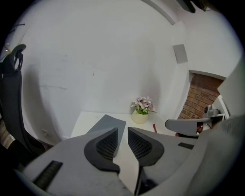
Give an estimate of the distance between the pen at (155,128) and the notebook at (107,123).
A straight line from the pen at (155,128) to the notebook at (107,123) would be 35.1 centimeters long.
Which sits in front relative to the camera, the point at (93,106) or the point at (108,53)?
Of the point at (93,106) and the point at (108,53), the lower depth value goes to the point at (108,53).
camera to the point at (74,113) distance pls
Along the camera's viewing axis, the point at (74,113) is 34.6 centimeters out.
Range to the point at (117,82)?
The photo places the point at (117,82) at a depth of 39.1 centimeters.
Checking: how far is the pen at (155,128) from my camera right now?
The pen at (155,128) has a depth from the camera of 37.7 centimeters.
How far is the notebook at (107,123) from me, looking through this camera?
The notebook at (107,123) lies at roughly 33.1 centimeters from the camera.
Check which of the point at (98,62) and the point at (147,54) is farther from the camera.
Out of the point at (98,62) and the point at (147,54), the one further from the camera is the point at (147,54).
